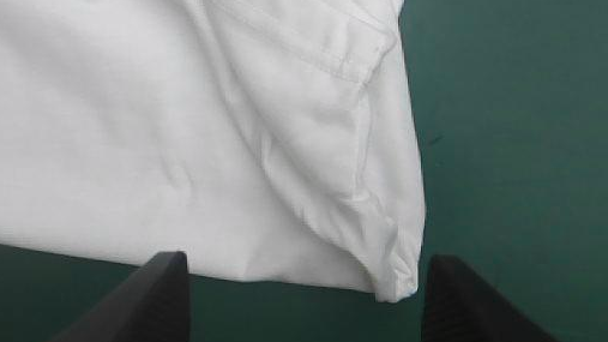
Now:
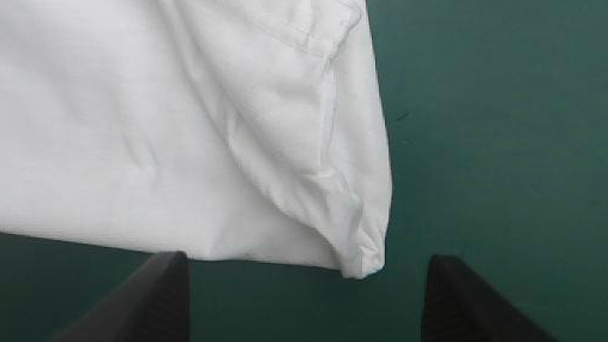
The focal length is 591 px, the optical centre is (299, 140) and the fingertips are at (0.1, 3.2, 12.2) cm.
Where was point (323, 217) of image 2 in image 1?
[357, 240]
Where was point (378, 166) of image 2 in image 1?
[411, 189]
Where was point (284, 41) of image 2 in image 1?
[320, 67]
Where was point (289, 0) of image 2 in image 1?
[325, 28]
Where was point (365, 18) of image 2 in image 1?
[399, 43]
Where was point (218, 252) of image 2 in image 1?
[253, 273]
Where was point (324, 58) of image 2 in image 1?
[359, 83]
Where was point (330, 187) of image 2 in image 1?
[365, 211]
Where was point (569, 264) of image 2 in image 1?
[605, 290]
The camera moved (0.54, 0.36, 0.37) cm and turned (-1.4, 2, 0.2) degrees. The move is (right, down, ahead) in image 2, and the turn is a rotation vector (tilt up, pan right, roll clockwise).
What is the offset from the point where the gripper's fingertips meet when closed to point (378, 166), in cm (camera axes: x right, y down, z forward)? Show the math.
Same point in image 1: (411, 189)
Lens distortion: small
Corrected for the turn = (411, 189) rotated by (1.4, -2, -0.2) degrees = (390, 174)
Disparity in x = 390 - 378 = 12 px
Pixels from centre = 390 - 299 = 91 px
Depth = (focal length × move right - pixels from centre × move ahead) / disparity = (591 × 0.54 - 91 × 0.37) / 12 = (319.14 - 33.67) / 12 = 285.47 / 12 = 23.8 cm
Right of the camera = (x - centre x) × depth / focal length = (378 - 299) × 23.8 / 591 = 3.2 cm
Down from the camera = (y - centre y) × depth / focal length = (166 - 140) × 23.8 / 591 = 1.0 cm
From the fingertips = (right, down, depth) - fingertips = (3.2, 1.0, 23.8) - (0.1, 3.2, 12.2) = (3.1, -2.2, 11.6) cm
Between the fingers? no
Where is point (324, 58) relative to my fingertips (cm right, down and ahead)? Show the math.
Same point in image 1: (359, 83)
Lens distortion: small
Corrected for the turn = (359, 83) rotated by (1.4, -2, -0.2) degrees = (338, 68)
Disparity in x = 338 - 324 = 14 px
Pixels from centre = 338 - 299 = 39 px
Depth = (focal length × move right - pixels from centre × move ahead) / disparity = (591 × 0.54 - 39 × 0.37) / 14 = (319.14 - 14.43) / 14 = 304.71 / 14 = 21.8 cm
Right of the camera = (x - centre x) × depth / focal length = (324 - 299) × 21.8 / 591 = 0.9 cm
Down from the camera = (y - centre y) × depth / focal length = (58 - 140) × 21.8 / 591 = -3.0 cm
From the fingertips = (right, down, depth) - fingertips = (0.9, -3.0, 21.8) - (0.1, 3.2, 12.2) = (0.8, -6.2, 9.6) cm
Between the fingers? no
